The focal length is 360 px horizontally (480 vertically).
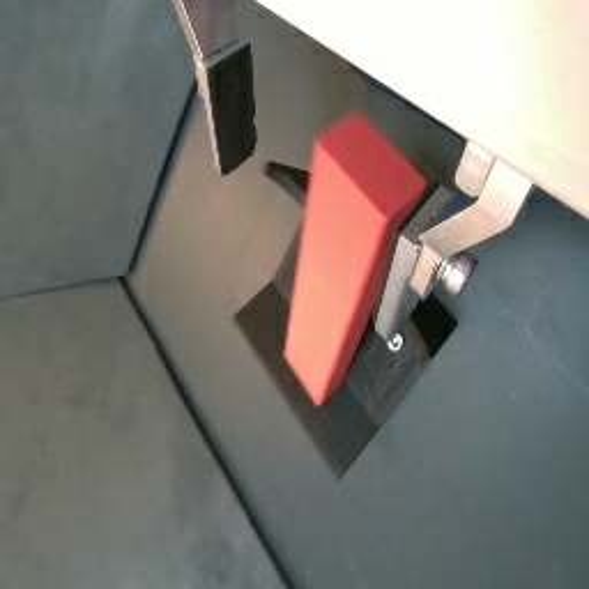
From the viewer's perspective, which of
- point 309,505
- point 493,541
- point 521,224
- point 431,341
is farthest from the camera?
point 309,505

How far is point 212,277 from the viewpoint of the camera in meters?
0.345

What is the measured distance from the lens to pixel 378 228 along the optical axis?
13.6 cm

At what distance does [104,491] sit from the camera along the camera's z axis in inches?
13.48

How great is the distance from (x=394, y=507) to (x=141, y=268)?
315 mm

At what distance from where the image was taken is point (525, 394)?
8.27 inches

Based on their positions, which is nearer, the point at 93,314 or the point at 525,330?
the point at 525,330

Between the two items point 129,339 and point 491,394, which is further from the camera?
point 129,339

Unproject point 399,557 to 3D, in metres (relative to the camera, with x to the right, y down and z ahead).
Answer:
(0.082, 0.146, 0.262)

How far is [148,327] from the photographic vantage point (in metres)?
0.408

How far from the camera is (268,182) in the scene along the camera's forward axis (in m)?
0.300

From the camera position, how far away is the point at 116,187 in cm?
36.8

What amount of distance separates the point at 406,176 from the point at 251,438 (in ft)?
0.816

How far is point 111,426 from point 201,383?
0.097m

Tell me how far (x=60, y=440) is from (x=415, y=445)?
13.34 inches

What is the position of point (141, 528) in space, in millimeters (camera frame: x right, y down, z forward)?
(-136, 163, 331)

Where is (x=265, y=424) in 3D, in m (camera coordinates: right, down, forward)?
(-0.020, 0.088, 0.323)

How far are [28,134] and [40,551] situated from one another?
29.4 centimetres

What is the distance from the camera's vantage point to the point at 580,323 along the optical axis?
19.3cm

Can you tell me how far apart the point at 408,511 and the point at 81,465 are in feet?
1.001

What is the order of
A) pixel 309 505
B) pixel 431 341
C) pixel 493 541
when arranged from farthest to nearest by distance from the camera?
pixel 309 505 → pixel 493 541 → pixel 431 341

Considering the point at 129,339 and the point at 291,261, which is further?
the point at 129,339

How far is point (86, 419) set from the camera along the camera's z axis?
367 mm
